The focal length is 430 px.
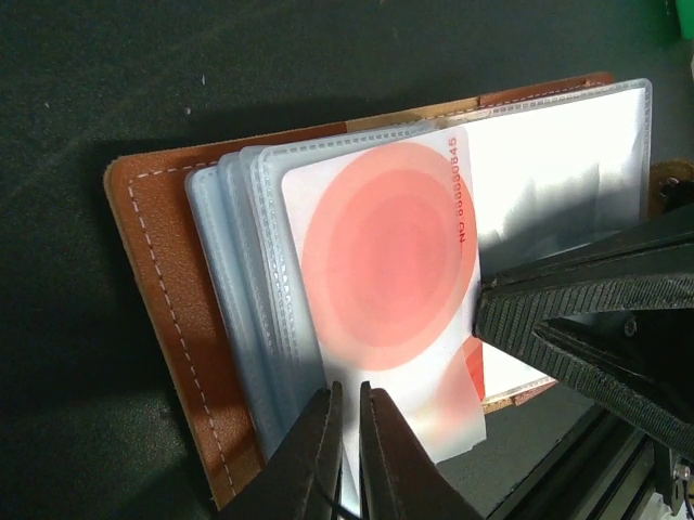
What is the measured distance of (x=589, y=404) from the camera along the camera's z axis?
0.726 ft

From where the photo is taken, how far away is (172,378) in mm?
83

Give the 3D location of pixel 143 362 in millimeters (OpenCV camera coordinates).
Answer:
(-41, 20, 84)

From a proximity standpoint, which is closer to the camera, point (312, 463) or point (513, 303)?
point (312, 463)

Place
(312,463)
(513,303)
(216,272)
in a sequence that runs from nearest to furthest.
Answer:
(312,463) < (216,272) < (513,303)

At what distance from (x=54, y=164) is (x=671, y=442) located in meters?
0.157

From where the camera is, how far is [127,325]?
3.23 inches

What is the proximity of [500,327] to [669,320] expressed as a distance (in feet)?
0.173

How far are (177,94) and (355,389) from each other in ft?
0.247

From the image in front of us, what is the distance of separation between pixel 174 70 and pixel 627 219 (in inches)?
5.79

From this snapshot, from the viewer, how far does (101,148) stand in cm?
7.9

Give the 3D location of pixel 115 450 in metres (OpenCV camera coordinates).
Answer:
(-0.045, 0.036, 0.081)

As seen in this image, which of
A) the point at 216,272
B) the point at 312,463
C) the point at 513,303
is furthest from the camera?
the point at 513,303

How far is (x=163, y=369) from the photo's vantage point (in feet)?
0.283

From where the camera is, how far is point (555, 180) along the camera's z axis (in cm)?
13.2

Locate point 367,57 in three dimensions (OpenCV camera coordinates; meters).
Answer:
(0.005, -0.059, 0.120)

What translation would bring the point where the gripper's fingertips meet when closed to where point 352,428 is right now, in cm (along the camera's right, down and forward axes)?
(0.1, 0.6, 0.4)

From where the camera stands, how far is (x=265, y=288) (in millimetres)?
84

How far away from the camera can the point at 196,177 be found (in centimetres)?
7.7

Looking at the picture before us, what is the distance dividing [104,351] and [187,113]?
51mm

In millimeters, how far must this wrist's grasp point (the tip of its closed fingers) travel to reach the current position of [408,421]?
25

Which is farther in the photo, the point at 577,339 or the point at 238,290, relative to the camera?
the point at 577,339

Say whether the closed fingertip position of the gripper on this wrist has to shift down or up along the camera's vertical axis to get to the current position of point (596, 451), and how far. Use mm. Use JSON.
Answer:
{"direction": "down", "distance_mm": 74}

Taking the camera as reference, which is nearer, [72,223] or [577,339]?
[72,223]

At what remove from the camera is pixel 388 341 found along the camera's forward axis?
104 millimetres

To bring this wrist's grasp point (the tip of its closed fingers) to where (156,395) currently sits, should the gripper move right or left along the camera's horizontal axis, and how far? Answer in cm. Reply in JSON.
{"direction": "left", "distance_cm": 3.9}
